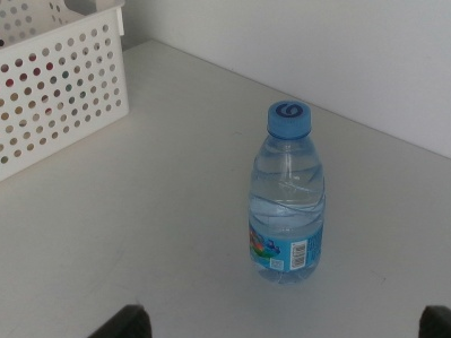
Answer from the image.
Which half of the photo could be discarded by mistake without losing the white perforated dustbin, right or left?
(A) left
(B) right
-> (B) right
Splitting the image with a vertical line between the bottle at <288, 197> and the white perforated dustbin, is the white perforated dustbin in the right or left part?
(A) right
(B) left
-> (B) left
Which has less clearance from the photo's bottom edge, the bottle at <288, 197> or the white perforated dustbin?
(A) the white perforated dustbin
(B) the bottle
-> (B) the bottle
